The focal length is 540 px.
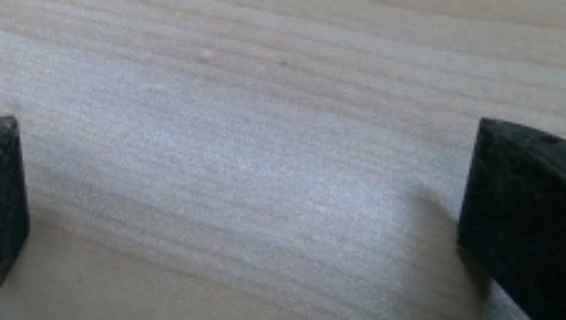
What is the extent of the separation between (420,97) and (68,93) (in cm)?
7.5

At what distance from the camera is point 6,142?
74 millimetres

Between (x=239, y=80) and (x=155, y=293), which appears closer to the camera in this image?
(x=155, y=293)

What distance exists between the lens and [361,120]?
11.5 cm

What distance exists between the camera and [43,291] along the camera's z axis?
9.2cm

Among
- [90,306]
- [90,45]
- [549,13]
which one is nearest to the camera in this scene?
[90,306]

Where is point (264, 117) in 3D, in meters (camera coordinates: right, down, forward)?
(-0.004, -0.009, 0.112)

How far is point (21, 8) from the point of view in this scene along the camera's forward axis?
0.115 m

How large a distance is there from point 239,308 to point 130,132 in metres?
0.040

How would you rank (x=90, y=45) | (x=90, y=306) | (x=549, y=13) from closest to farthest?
(x=90, y=306), (x=90, y=45), (x=549, y=13)

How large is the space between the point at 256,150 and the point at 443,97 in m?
0.042

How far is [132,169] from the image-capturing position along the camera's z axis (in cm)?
10.4

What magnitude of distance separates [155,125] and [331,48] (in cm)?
4.3

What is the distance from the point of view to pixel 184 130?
0.109 metres

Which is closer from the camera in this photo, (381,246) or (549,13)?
(381,246)

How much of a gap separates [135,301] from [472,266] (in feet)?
0.202

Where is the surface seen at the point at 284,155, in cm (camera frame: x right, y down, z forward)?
(0.0, -0.1, 11.0)

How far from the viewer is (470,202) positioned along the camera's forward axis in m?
0.098

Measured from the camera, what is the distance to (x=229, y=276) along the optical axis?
0.323ft

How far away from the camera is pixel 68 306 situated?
0.301 ft

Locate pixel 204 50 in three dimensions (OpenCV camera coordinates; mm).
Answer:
(-17, -24, 117)

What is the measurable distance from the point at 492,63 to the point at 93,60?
0.288 feet
